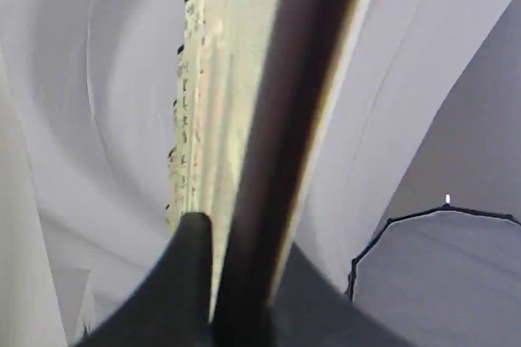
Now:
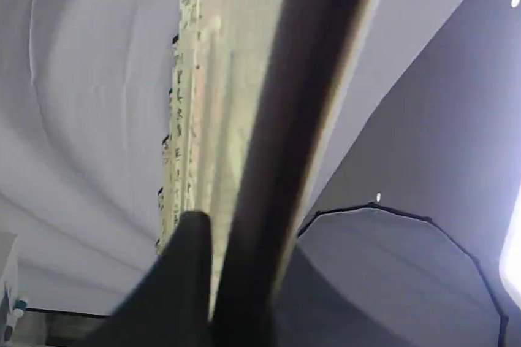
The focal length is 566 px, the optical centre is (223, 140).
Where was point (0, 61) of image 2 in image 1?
[62, 102]
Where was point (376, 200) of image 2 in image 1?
[447, 201]
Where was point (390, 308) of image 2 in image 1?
[478, 314]
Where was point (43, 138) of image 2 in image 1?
[108, 172]
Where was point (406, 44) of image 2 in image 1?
[465, 37]
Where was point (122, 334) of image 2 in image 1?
on the gripper
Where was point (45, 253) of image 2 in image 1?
[119, 285]
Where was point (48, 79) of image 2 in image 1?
[108, 114]
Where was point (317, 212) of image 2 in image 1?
[389, 220]
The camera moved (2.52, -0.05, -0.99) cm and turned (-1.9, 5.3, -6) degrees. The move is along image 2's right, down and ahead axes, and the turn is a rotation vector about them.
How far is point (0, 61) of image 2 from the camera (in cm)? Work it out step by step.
Same point in image 1: (62, 102)
Lens distortion: small
Corrected for the turn = (62, 102) rotated by (1.9, -5.3, 6) degrees = (9, 62)
Shift in x = 9 − 0 = 9 px, too small to triangulate
Estimated depth ≈ 146.9 cm
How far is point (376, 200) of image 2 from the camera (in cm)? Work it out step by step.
Same point in image 1: (447, 201)
Lens distortion: small
Corrected for the turn = (447, 201) rotated by (1.9, -5.3, 6) degrees = (382, 200)
Shift in x = 382 − 376 = 6 px, too small to triangulate
Estimated depth ≈ 246.8 cm
